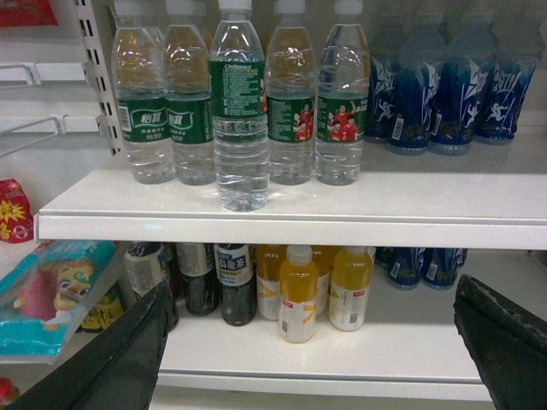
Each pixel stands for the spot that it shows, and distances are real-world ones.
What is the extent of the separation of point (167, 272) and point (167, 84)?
0.310m

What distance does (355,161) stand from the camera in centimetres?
46.0

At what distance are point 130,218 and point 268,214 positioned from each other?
0.164 m

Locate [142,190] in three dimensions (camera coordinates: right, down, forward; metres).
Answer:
(-0.187, -0.033, 0.461)

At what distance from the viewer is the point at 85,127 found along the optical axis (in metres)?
0.685

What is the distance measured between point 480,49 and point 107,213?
1.882ft

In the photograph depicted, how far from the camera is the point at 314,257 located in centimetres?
57.0

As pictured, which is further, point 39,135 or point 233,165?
point 39,135

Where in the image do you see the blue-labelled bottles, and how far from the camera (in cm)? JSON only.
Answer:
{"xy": [444, 95], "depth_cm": 54.7}

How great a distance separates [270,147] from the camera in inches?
17.89

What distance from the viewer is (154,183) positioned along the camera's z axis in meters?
0.475

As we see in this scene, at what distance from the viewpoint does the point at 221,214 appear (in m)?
0.406

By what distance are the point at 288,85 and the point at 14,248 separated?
742 mm

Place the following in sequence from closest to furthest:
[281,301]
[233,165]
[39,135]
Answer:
[233,165]
[281,301]
[39,135]

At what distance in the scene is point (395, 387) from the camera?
1.783 feet

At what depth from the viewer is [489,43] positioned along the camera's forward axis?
0.512 m

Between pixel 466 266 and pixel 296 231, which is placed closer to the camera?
pixel 296 231

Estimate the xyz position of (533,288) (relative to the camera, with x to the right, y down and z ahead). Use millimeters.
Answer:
(539, 157, 724)

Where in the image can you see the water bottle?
[238,112]
